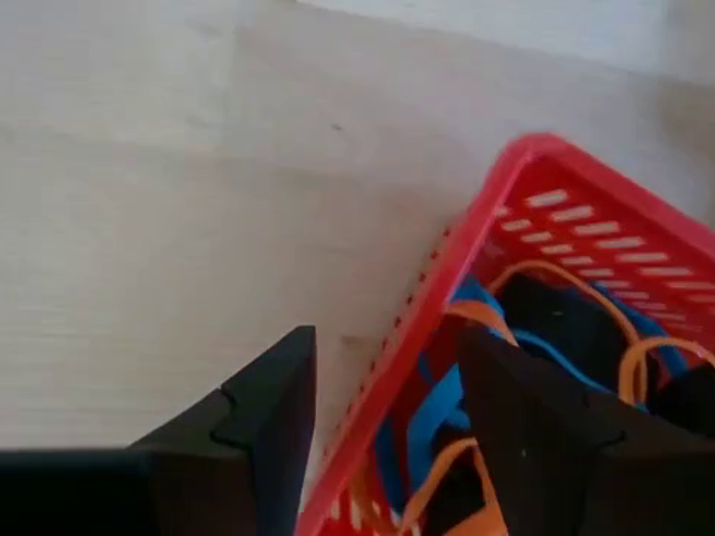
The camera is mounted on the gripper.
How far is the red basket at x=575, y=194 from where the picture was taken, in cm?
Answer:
10.1
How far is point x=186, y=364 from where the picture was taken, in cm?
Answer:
14.3
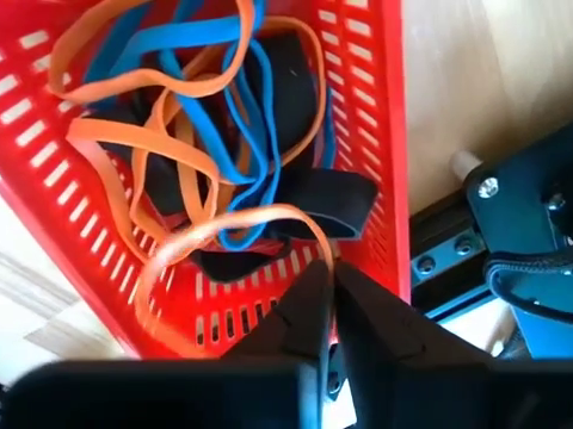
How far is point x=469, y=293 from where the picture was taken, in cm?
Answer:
21.5
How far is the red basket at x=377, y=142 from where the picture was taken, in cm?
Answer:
12.5
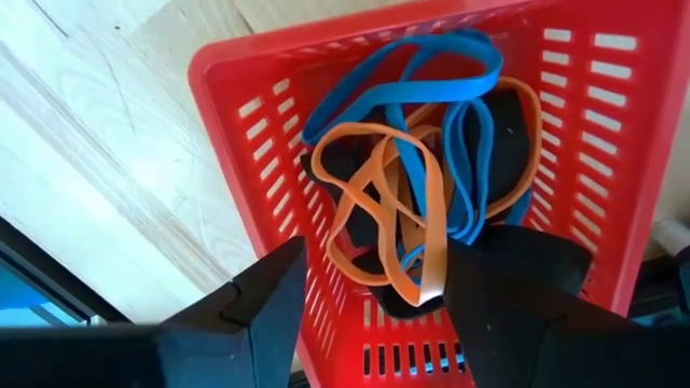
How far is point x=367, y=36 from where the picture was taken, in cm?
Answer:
8.6
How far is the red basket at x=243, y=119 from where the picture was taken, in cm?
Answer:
10.3
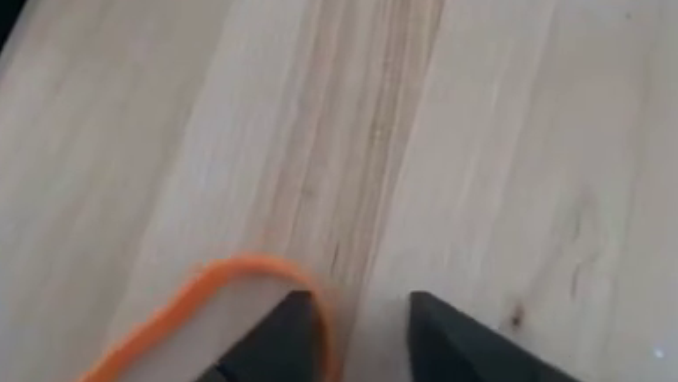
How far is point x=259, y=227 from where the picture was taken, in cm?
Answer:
11.2
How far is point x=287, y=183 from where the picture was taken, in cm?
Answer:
11.4
